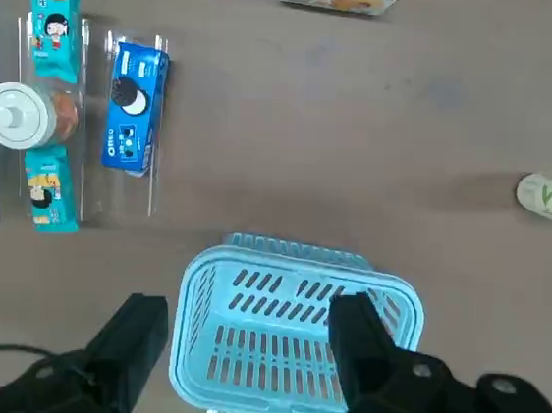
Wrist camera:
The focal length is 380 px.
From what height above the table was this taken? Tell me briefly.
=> The camera is 62.7 centimeters above the table.
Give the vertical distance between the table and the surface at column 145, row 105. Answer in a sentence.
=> Measured up from the table, the surface at column 145, row 105 is at 8.3 centimeters.
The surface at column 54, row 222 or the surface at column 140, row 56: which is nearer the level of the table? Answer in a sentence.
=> Of the surface at column 54, row 222 and the surface at column 140, row 56, the surface at column 140, row 56 is lower.
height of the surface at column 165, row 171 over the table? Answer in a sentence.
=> Relative to the table, the height of the surface at column 165, row 171 is 0.0 centimeters.
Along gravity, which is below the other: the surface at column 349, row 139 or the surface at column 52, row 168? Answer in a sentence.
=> The one that's lower is the surface at column 349, row 139.
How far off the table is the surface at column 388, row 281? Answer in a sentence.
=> The surface at column 388, row 281 is 16.6 centimeters above the table.
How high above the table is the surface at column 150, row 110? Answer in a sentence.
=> Measured up from the table, the surface at column 150, row 110 is at 8.2 centimeters.
